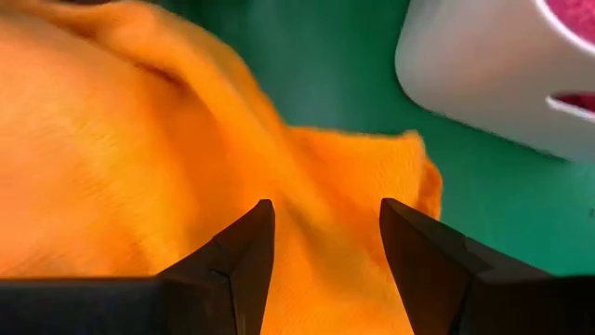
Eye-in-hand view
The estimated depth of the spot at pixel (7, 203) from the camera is 99 mm.
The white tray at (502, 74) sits 90 mm from the camera.
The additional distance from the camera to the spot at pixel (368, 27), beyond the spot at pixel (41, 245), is 49 mm.
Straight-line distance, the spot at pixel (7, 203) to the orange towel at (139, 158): 44 mm.
